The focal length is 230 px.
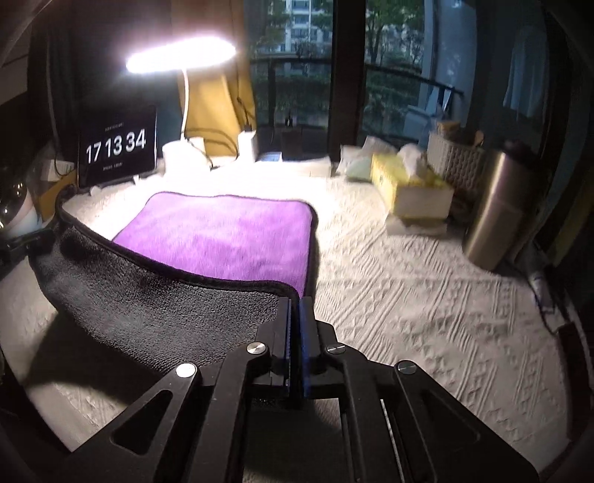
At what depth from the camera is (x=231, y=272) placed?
8.99 inches

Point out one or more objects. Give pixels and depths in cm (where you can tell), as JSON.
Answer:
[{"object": "steel flask", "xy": [498, 207]}, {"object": "yellow tissue box", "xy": [408, 185], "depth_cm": 25.5}, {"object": "white basket", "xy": [456, 156], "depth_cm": 31.5}]

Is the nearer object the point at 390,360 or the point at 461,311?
the point at 390,360

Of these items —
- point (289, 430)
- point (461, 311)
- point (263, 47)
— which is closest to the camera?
point (289, 430)

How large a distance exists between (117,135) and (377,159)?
58.3 centimetres

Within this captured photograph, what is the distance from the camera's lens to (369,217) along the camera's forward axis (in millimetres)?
323

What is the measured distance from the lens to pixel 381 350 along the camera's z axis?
6.61 inches

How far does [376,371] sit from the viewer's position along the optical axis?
70mm

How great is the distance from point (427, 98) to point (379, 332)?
248.4cm

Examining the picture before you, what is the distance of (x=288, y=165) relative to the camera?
16.44 inches

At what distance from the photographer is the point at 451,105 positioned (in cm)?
152.7

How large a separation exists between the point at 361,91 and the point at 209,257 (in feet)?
1.655

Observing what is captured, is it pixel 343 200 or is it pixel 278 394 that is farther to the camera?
pixel 343 200

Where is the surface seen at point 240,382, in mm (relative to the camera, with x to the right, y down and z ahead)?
(-17, 43, 60)

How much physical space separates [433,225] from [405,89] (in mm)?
2345

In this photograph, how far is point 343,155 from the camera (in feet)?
1.486

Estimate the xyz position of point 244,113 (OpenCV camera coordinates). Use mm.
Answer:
(-105, -271, 417)

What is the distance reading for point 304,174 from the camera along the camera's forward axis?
42.5cm
